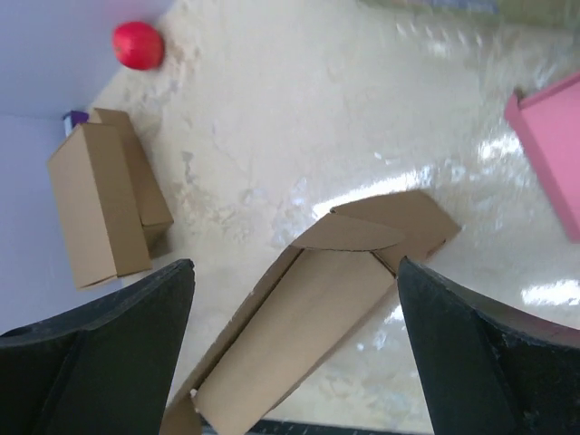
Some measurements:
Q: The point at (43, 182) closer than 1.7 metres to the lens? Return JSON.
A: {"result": true}
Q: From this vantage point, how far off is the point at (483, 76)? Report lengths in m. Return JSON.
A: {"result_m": 0.330}
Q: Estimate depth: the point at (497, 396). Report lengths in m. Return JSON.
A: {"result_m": 0.074}
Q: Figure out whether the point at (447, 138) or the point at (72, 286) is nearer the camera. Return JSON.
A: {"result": "point at (447, 138)"}
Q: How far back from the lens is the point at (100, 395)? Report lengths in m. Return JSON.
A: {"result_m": 0.078}
